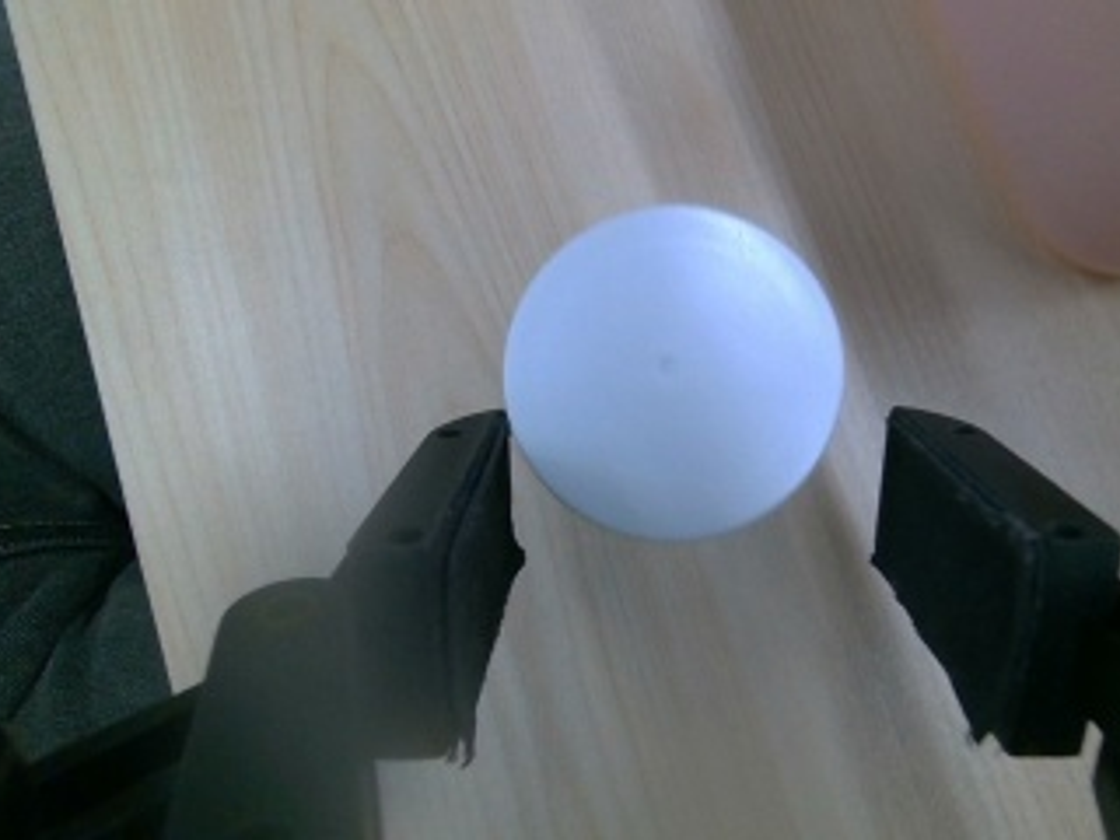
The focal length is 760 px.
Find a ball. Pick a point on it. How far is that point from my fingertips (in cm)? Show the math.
Where the fingertips would meet: pixel (689, 463), depth ≈ 11.2 cm
Ball: pixel (673, 341), depth ≈ 9.8 cm
Ahead = object depth - fingertip depth = 9.8 - 11.2 = -1.4 cm
Right of the fingertips ≈ -0.3 cm
Down from the fingertips ≈ -1.7 cm
Total distance = √(ahead² + right² + down²) = √((-1.4)² + (-0.3)² + (-1.7)²) = 2.2 cm
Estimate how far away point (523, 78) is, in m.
0.153
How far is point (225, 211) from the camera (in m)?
0.157
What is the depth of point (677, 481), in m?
0.098
